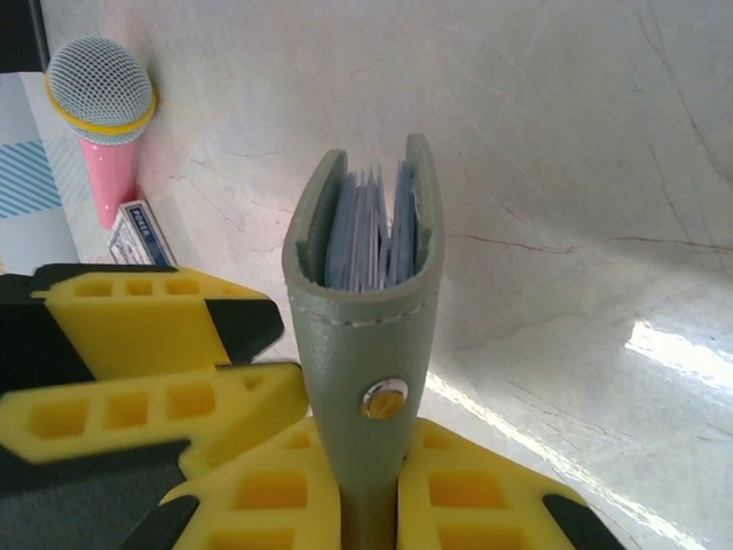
Which object has the greater depth, the credit cards at (367, 235) or point (46, 252)? point (46, 252)
Which is more close to camera, point (126, 387) or point (355, 267)? point (355, 267)
From where this photo was taken, how far away is point (692, 437) in m? 0.112 m
camera to point (675, 323) distance pls
Measure in m. 0.106 m
